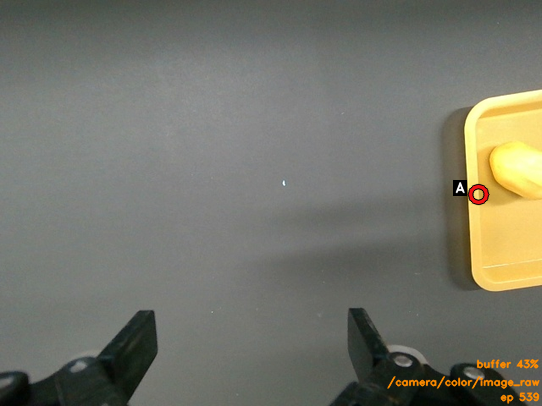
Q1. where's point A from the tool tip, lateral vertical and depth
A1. right by 28.0 centimeters, then up by 5.4 centimeters, then forward by 27.3 centimeters

